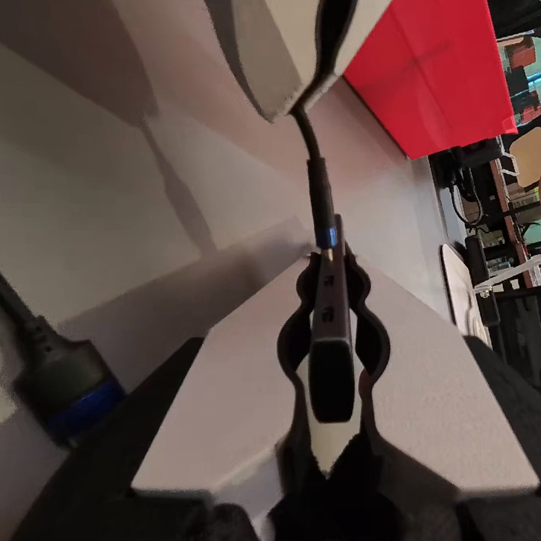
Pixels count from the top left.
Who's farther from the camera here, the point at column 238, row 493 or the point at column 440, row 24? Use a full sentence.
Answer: Between the point at column 238, row 493 and the point at column 440, row 24, the more distant from the lens is the point at column 440, row 24.
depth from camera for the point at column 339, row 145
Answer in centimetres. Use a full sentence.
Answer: The depth of the point at column 339, row 145 is 26.6cm.
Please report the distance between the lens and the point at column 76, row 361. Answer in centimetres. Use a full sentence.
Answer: The scene depth at the point at column 76, row 361 is 9.3cm.
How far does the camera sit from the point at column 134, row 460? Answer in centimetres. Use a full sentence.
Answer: From the viewpoint of this photo, the point at column 134, row 460 is 7.0cm away.
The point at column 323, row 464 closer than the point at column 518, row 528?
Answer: no
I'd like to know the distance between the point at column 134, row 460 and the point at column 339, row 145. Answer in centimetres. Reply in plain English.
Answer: Straight-line distance, the point at column 134, row 460 to the point at column 339, row 145: 23.6cm.
